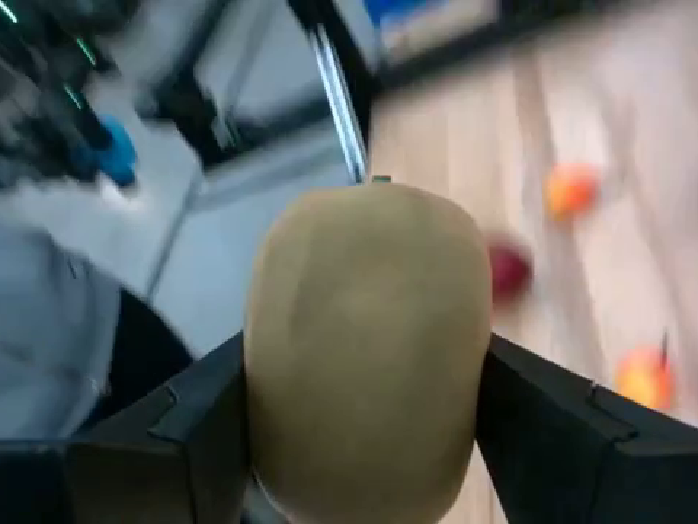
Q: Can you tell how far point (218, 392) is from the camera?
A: 2.8 inches
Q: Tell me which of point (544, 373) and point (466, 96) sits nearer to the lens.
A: Point (544, 373)
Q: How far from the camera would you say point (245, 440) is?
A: 3.3 inches
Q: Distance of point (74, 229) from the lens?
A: 125.9 inches
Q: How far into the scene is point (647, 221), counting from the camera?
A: 13.2 inches
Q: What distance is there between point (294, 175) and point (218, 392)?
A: 85.3 inches
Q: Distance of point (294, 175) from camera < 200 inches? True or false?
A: True
